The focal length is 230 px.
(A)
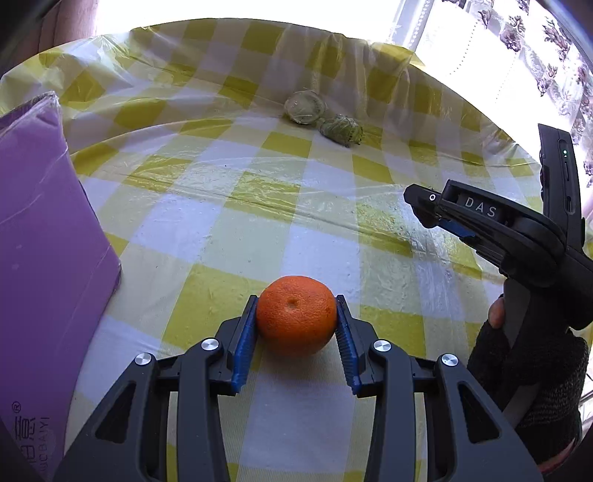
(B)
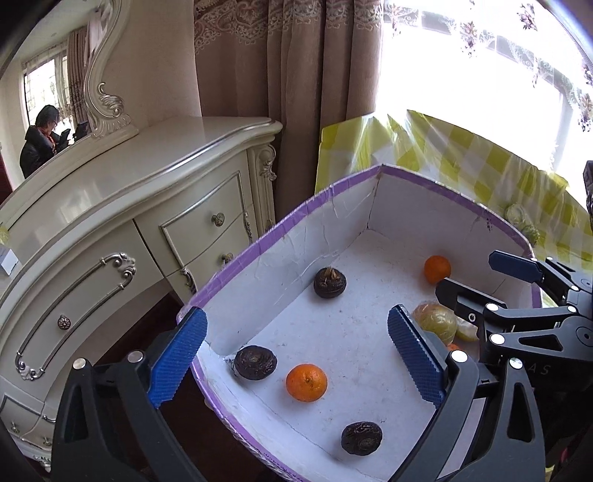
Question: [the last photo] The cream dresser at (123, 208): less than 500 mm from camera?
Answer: yes

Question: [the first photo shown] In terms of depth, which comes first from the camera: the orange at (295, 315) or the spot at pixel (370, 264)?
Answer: the orange at (295, 315)

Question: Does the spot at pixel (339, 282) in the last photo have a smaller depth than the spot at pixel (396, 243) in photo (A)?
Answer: no

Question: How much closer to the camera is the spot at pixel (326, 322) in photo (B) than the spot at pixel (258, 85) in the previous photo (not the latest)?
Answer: 52 mm

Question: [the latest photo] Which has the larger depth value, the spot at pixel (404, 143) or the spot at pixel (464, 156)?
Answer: the spot at pixel (464, 156)

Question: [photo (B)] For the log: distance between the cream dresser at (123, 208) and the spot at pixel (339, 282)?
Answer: 306 mm

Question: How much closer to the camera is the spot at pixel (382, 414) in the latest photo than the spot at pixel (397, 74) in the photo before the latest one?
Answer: 112 mm

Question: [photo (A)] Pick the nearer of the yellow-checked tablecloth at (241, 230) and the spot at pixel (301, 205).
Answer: the yellow-checked tablecloth at (241, 230)

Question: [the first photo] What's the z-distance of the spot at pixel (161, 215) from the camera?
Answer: 155 mm

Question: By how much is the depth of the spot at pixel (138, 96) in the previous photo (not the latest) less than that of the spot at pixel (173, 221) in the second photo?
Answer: 142 mm

